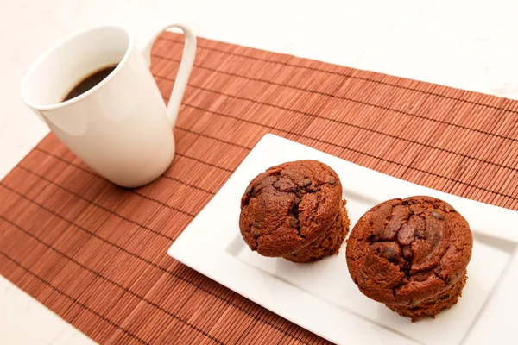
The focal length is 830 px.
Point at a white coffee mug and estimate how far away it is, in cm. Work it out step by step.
Pixel: (111, 103)
Edges: (51, 48), (170, 162)
Span in pixels = √((170 - 51)² + (162 - 48)²) = 165 px
True span ≈ 11.6 cm
Depth = focal length · true span / span in pixels = 830 · 11.6 / 165 = 58.4 cm
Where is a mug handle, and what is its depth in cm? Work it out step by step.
Pixel: (181, 70)
Edges: (173, 127), (176, 23)
Span in pixels = √((176 - 173)² + (127 - 23)²) = 104 px
True span ≈ 7.7 cm
Depth = focal length · true span / span in pixels = 830 · 7.7 / 104 = 61.5 cm
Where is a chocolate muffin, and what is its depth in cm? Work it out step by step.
Pixel: (411, 255)
Edges: (347, 247), (468, 262)
Span in pixels = √((468 - 347)² + (262 - 247)²) = 122 px
True span ≈ 6.9 cm
Depth = focal length · true span / span in pixels = 830 · 6.9 / 122 = 46.9 cm
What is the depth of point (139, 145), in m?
0.588
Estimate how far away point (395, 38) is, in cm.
65.7
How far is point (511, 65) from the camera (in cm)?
59.9
